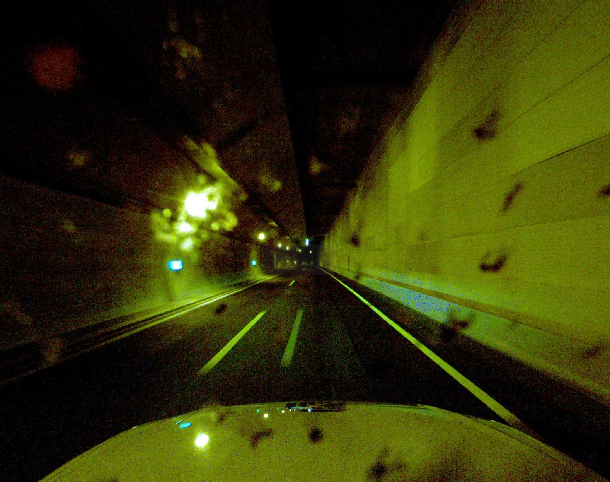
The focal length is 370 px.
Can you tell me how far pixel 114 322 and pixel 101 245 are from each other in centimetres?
213

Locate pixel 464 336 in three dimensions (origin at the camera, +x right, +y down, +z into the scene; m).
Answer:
(3.02, 1.80, 7.00)

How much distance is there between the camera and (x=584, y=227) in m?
5.23

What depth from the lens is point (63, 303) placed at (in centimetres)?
820

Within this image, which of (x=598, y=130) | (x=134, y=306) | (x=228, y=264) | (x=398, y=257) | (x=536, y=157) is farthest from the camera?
(x=228, y=264)

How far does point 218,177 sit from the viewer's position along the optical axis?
15761 millimetres

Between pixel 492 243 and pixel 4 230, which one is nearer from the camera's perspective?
pixel 4 230

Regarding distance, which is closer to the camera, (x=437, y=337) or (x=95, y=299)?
(x=437, y=337)

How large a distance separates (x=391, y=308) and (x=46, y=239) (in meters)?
8.94

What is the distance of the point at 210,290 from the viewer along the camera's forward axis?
18.8 m

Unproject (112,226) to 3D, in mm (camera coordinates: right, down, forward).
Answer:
(-5297, -379, 10422)

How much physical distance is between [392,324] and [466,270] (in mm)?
2510

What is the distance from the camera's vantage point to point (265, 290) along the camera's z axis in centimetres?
1911

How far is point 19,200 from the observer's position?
23.5 ft

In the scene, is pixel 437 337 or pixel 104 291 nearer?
pixel 437 337

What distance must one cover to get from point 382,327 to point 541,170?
4.25 metres

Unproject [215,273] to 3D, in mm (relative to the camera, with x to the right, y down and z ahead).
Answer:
(-4986, 1817, 20915)

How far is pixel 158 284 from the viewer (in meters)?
13.2

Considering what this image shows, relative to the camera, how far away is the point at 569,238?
552 centimetres

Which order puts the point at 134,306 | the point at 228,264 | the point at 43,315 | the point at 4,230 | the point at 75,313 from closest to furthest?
the point at 4,230 → the point at 43,315 → the point at 75,313 → the point at 134,306 → the point at 228,264

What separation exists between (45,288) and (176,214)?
6.89m

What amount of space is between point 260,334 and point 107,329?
347 centimetres

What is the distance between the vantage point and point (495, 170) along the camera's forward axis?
7.87 meters
